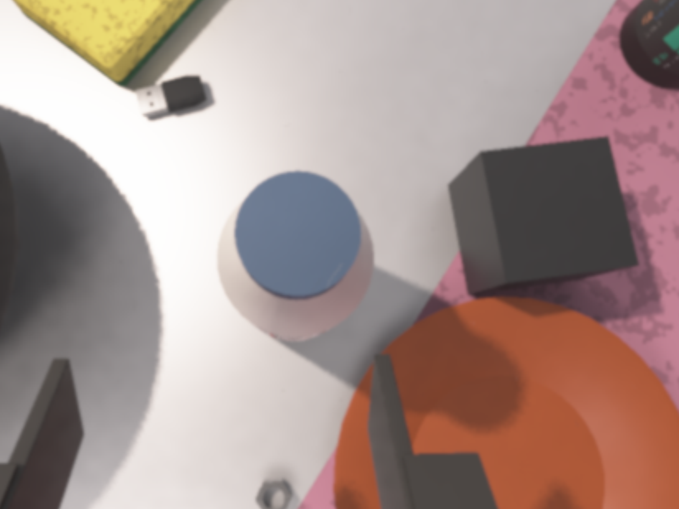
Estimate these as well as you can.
- Is the bottle at (295, 256) nearer the camera than the plug at (172, 96), or is it the reverse?
- The bottle.
- Measure how far point (70, 238) and the plug at (172, 96) are from each other. A rough figure will do.
- 0.08 m.
- depth from camera for the cube at (541, 216)
A rough figure will do.
- 0.24 m.
- the depth at the nut at (282, 504)? A rough figure will do.
- 0.26 m.
- Checking: how far is point (70, 238) from my camera right now? A rough figure will do.
- 0.27 m.
